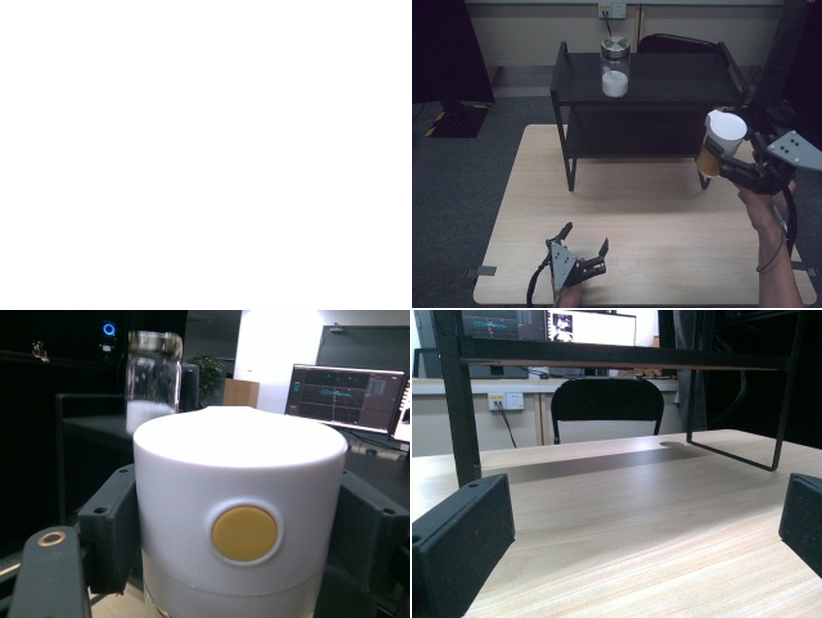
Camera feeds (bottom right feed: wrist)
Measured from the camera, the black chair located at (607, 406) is 1041 millimetres away.
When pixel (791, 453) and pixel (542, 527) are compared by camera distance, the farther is pixel (791, 453).
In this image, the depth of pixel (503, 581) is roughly 188 millimetres.
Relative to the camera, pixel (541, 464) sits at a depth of 436 millimetres.
